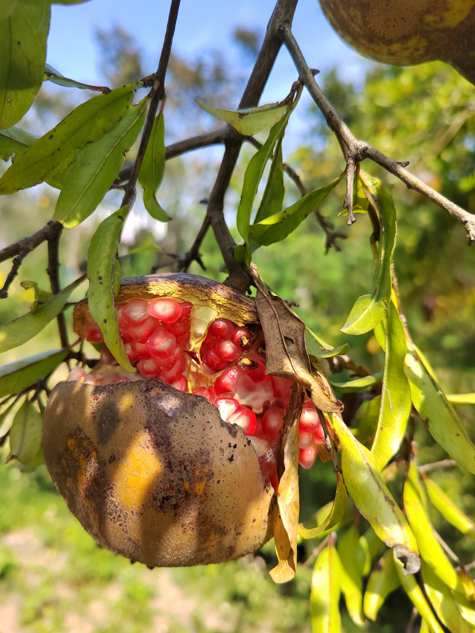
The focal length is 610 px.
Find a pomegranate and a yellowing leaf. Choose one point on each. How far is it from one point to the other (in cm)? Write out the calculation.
Pomegranate: pixel (175, 428), depth ~ 17.6 cm
Yellowing leaf: pixel (374, 497), depth ~ 18.4 cm
Difference in the image plane ~ 6.4 cm
Depth difference = 18.4 - 17.6 = 0.8 cm
Straight-line distance = sqrt(difference in the image plane**2 + depth difference**2) = sqrt(6.4**2 + 0.8**2) = 6.4 cm
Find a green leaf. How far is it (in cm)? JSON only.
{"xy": [393, 391], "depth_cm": 20.9}
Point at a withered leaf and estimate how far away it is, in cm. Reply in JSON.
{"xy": [288, 494], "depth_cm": 18.4}
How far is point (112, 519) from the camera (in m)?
0.18
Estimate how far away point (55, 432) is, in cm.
19.0
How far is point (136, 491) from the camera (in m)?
0.17
